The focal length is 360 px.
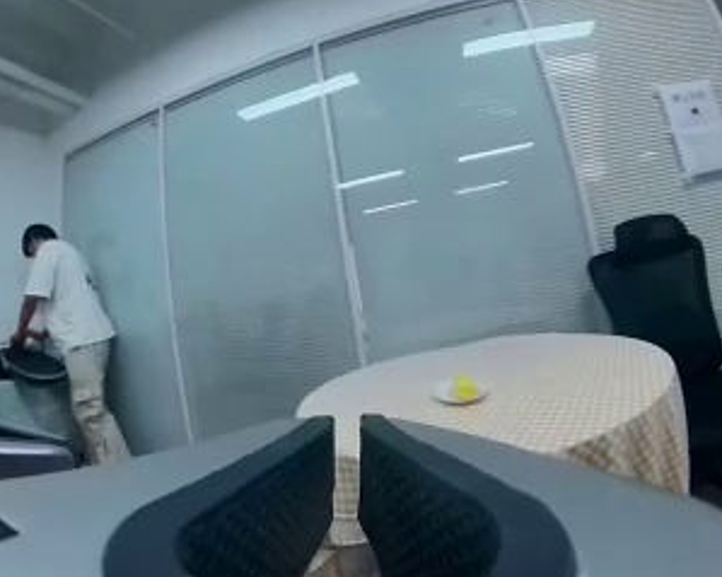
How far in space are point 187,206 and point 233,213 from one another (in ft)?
1.05

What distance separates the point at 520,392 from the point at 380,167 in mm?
1183

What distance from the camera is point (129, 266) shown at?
6.633 ft

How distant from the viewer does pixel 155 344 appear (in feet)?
6.51

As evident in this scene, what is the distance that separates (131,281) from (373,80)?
1817 millimetres

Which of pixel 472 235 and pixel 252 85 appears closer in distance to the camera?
pixel 472 235

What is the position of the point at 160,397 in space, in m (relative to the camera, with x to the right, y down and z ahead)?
(-1.169, 0.666, 1.987)

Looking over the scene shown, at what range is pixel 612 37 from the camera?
1313mm

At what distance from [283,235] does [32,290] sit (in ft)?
4.87

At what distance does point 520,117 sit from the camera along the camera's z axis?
145.8 cm

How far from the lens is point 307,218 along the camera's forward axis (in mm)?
1722

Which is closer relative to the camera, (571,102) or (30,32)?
(571,102)

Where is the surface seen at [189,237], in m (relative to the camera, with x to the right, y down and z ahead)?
(-0.951, -0.267, 1.899)

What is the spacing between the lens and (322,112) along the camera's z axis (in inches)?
66.32

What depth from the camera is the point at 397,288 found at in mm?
1633

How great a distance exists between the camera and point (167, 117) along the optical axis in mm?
1930

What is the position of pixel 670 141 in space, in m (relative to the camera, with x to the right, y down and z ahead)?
(1.398, -0.614, 1.287)

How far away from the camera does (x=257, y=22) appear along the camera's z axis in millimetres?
1760

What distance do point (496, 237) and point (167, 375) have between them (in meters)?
1.89

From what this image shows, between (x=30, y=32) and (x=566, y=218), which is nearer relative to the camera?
(x=566, y=218)

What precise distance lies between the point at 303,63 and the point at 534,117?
1.20 m
